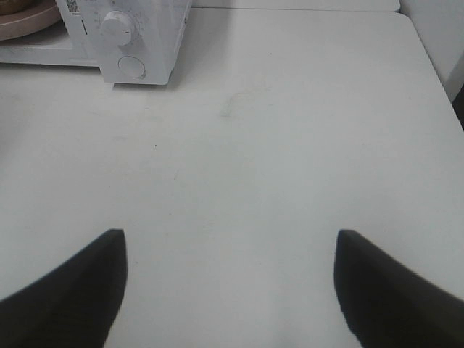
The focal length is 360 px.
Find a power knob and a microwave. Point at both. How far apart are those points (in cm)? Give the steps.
Power knob: at (117, 28), depth ≈ 43.2 cm
Microwave: at (127, 38), depth ≈ 44.2 cm
Difference in the image plane ≈ 1.3 cm
Depth difference = 44.2 − 43.2 = 1.0 cm
Total distance = √(difference in the image plane² + depth difference²) = √(1.3² + 1.0²) = 1.6 cm
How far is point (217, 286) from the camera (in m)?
0.33
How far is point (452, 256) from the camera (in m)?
0.34
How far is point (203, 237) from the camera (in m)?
0.37
